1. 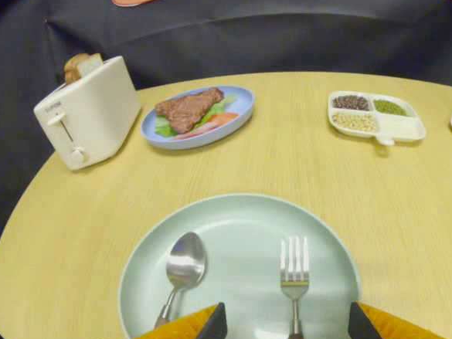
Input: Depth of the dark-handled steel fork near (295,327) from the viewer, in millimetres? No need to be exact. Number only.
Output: 145
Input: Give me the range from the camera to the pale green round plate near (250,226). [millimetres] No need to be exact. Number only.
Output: 235
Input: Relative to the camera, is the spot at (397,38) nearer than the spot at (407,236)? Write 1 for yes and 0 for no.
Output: 0
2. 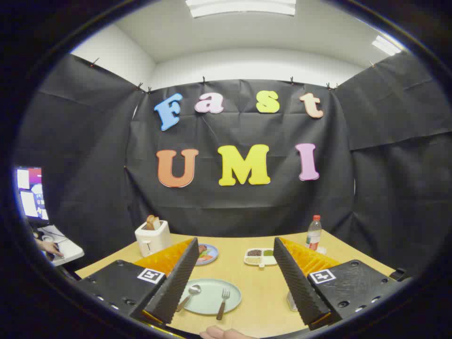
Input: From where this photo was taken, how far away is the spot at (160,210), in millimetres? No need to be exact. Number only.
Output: 969
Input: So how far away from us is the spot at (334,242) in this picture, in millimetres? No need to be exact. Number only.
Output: 527
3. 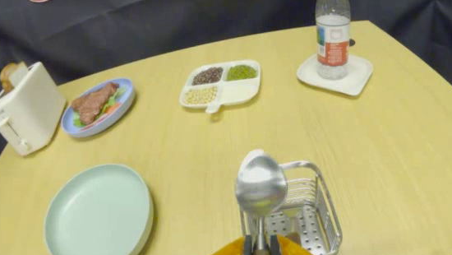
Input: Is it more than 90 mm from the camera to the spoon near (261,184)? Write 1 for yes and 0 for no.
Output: 1
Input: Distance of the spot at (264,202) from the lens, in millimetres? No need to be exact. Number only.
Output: 150
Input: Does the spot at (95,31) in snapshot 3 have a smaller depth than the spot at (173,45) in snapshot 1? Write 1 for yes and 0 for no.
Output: 0
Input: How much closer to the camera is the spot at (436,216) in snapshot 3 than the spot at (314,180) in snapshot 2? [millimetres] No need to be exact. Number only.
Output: 733
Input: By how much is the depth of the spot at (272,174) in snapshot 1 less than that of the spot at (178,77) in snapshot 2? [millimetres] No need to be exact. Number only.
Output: 830
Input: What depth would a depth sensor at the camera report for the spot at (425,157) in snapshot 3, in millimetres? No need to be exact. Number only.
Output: 287
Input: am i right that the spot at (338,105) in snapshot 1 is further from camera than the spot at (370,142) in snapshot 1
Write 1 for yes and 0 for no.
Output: 1
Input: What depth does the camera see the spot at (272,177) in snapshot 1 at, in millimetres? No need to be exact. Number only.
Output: 297
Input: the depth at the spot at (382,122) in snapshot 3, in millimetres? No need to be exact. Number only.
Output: 359
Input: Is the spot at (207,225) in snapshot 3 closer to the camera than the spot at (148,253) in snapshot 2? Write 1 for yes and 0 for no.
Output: 1
